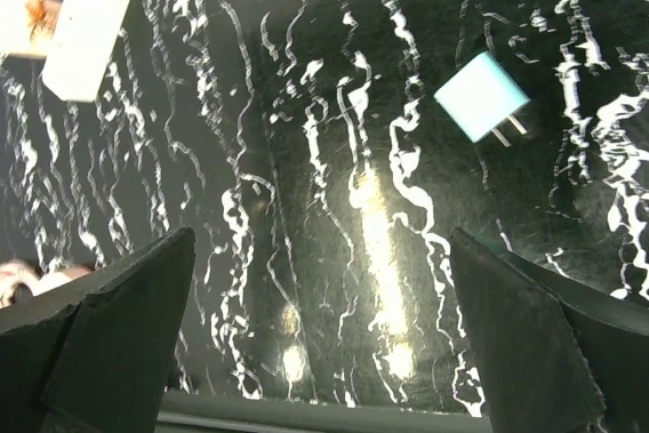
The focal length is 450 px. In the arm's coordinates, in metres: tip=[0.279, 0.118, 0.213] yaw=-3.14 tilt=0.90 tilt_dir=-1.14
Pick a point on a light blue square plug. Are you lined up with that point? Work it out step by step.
Light blue square plug: pixel (482, 96)
Spot straight below the gripper: (451, 189)
Error right in the image ≈ 0.025 m
Error up in the image ≈ 0.063 m
Image right, in the arm's axes = (cos(yaw), sin(yaw)) = (cos(-3.14), sin(-3.14)) = (-1.000, -0.002)
Image up, in the arm's axes = (-sin(yaw), cos(yaw)) = (0.002, -1.000)
Move = error right × image right + error up × image up = 0.025 × (-1.000, -0.002) + 0.063 × (0.002, -1.000) = (-0.025, -0.063) m
Target = tip + move = (0.279, 0.118) + (-0.025, -0.063) = (0.254, 0.055) m
Length of the move = √((-0.025)² + (-0.063)²) = 0.068 m
Lined up (within 0.02 m)? 0.068 ≥ 0.02, so no
